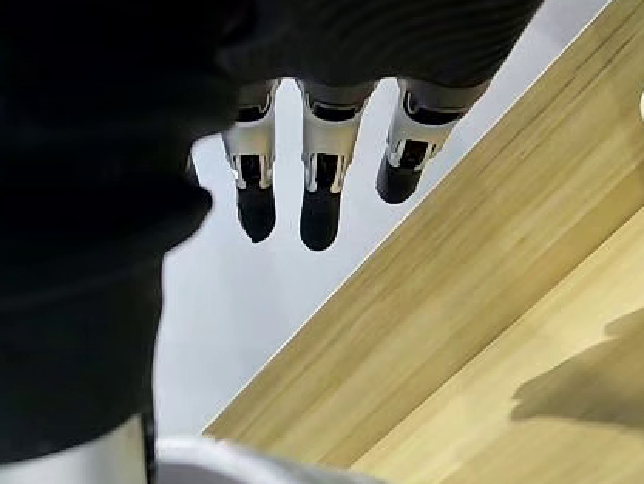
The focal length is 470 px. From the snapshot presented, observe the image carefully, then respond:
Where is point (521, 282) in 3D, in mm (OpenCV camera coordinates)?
(104, 21, 254)

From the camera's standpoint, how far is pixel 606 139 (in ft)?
0.789

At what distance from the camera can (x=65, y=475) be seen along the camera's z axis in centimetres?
5.6

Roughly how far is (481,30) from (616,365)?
4.29 inches

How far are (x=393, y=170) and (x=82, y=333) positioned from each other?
12.2cm

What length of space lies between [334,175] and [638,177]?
17.1 cm

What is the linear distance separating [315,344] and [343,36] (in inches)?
9.62

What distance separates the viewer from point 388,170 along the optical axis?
16.0cm

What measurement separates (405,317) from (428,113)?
170mm

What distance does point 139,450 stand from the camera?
0.214 ft

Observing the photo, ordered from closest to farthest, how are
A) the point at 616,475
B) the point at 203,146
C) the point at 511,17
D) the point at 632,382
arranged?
the point at 511,17, the point at 616,475, the point at 632,382, the point at 203,146

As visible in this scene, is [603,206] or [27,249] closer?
[27,249]

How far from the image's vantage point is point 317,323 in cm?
28.8

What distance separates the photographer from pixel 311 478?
7.5 centimetres

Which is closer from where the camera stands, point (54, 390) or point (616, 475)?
point (54, 390)

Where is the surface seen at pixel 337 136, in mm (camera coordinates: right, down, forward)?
(4, -29, 133)

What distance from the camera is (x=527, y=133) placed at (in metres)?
0.252

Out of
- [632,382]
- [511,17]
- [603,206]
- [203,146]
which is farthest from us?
[203,146]

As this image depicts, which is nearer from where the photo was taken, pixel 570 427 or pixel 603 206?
pixel 570 427

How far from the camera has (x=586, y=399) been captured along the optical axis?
13.2cm

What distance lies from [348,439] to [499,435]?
0.145 meters

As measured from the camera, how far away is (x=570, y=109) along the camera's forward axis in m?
0.246

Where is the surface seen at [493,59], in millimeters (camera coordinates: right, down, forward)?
(27, -28, 76)
